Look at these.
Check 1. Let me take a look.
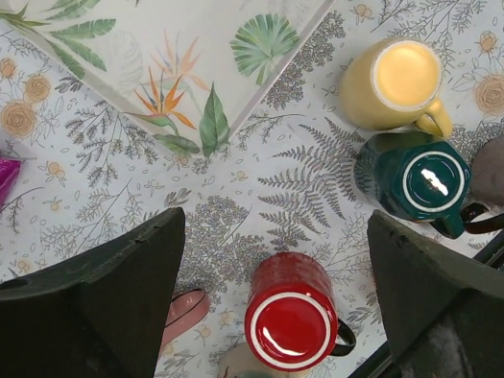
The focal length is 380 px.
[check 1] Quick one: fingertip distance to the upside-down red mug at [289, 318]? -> 8 in
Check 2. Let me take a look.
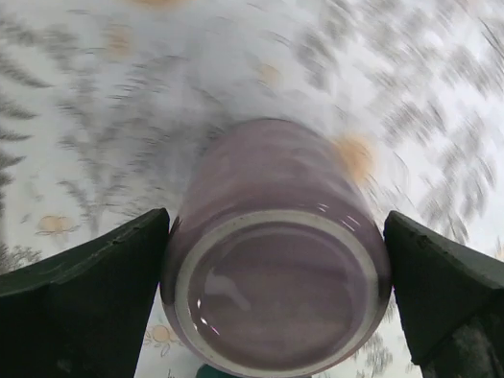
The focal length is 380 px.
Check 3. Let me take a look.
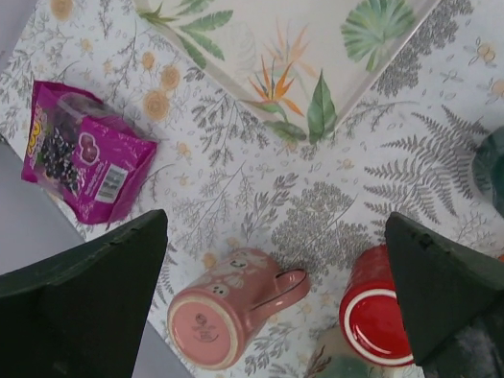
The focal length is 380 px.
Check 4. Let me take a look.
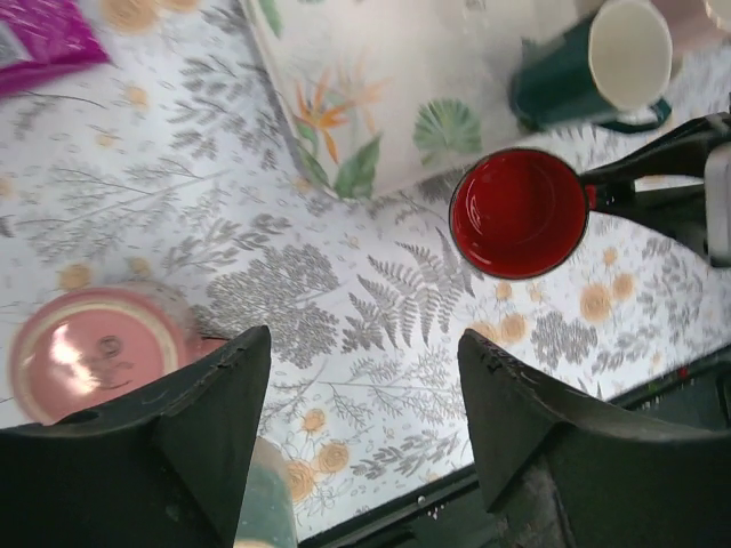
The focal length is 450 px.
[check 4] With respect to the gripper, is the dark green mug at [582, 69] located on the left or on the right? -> right
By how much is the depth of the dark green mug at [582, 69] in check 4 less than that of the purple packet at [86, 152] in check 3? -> 4 in
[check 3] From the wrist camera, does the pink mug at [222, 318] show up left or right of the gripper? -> left
